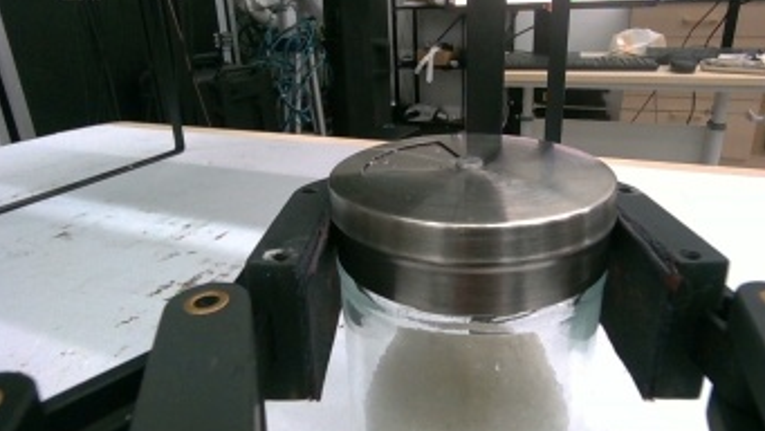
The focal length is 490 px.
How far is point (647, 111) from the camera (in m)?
2.080
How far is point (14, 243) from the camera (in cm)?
29.7
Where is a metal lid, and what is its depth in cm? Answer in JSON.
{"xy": [474, 232], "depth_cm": 7.0}
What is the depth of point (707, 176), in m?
0.377
